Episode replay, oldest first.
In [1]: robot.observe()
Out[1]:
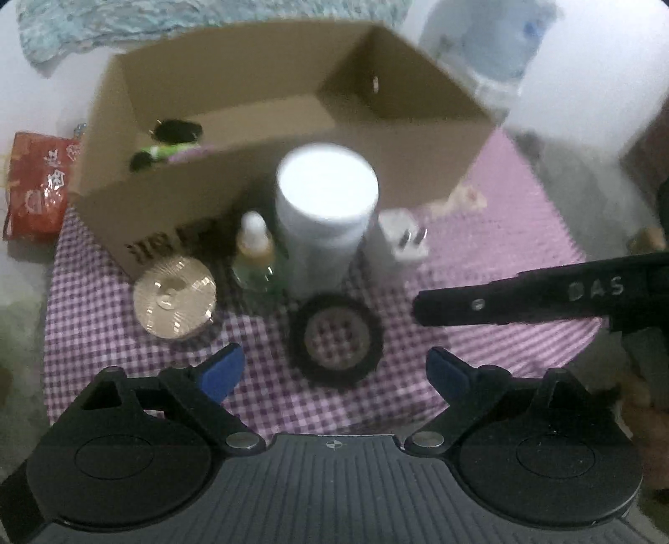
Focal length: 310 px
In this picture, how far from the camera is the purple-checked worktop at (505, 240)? 28.7 cm
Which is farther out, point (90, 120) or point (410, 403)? point (410, 403)
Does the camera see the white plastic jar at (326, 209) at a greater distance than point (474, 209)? nope
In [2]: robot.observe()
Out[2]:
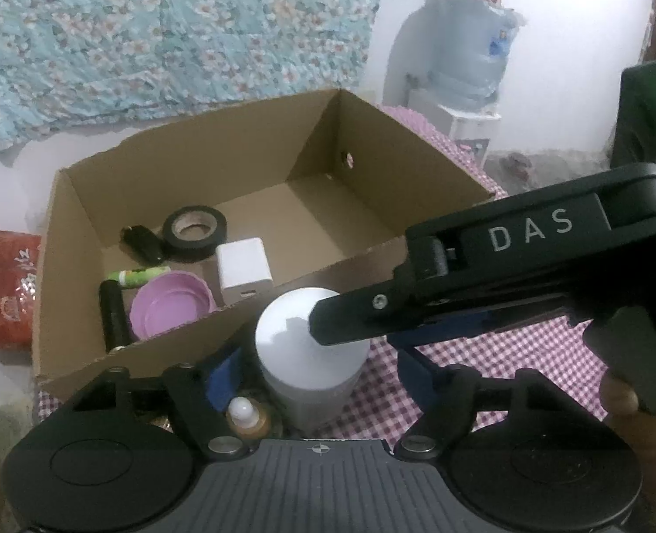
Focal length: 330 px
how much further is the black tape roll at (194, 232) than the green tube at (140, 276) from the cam 5.1 cm
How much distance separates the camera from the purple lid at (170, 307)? 24.3 cm
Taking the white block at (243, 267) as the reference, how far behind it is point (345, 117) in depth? 7.3 cm
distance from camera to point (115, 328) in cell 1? 18.4 cm
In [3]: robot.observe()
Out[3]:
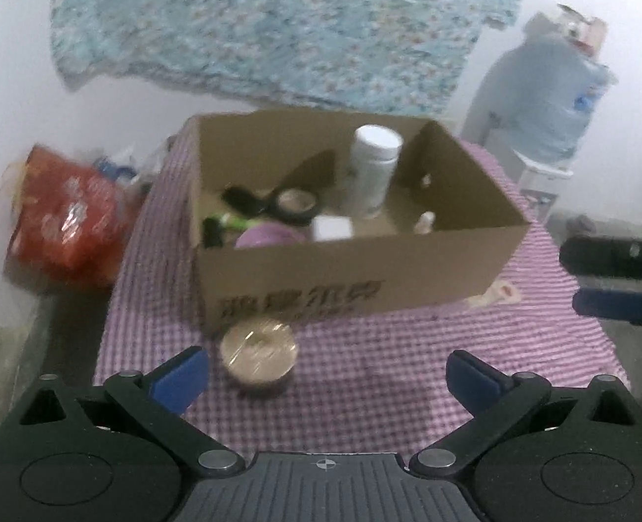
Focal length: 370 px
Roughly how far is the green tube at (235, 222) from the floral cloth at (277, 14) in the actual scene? 72.5 cm
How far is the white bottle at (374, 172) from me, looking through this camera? 38.1 cm
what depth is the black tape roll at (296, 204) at 42.7 cm
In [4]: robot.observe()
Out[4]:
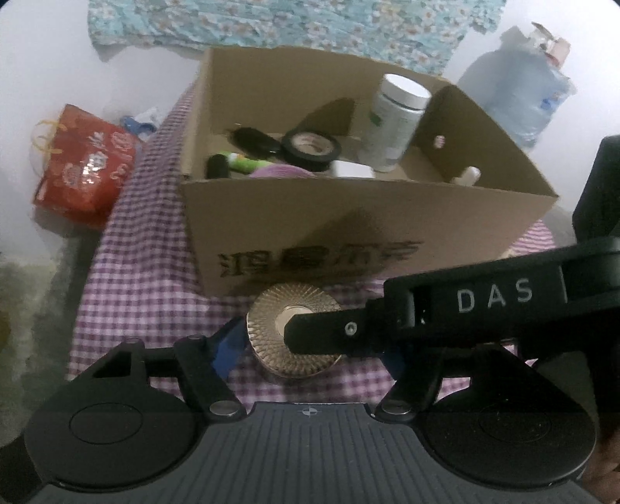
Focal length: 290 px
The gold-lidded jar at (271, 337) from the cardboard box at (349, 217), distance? 7.1 cm
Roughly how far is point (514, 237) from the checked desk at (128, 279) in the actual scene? 33.7 cm
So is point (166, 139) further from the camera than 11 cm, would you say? yep
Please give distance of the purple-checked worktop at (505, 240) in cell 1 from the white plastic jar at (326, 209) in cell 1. 23.4 cm
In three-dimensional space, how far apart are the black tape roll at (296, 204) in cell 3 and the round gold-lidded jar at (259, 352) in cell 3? 21.4 cm
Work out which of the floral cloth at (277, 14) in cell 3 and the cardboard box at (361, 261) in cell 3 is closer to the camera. the cardboard box
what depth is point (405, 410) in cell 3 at 28.0 cm
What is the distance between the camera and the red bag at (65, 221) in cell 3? 60.7 cm
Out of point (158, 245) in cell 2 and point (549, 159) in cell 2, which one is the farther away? point (549, 159) in cell 2
